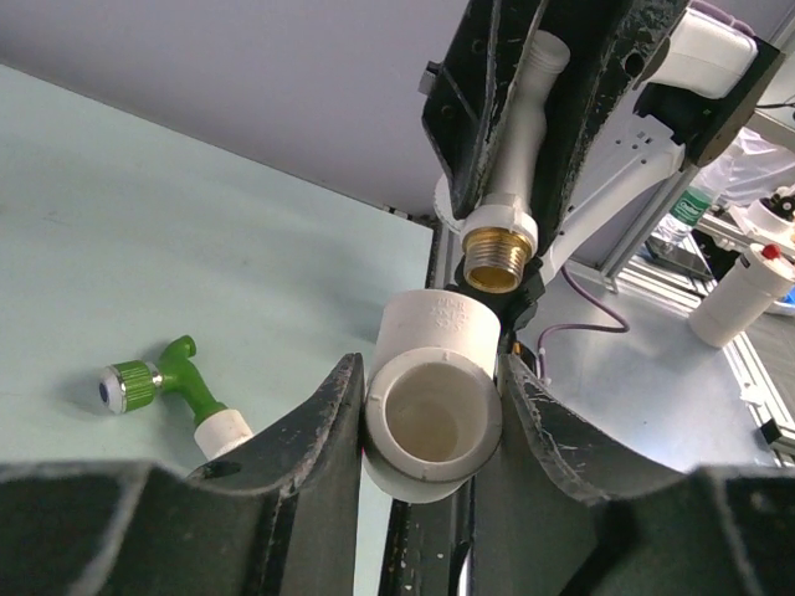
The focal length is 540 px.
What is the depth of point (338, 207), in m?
0.75
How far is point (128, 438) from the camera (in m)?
0.41
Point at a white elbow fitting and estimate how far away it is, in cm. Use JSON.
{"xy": [434, 404], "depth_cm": 13.4}
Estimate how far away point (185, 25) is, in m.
0.71
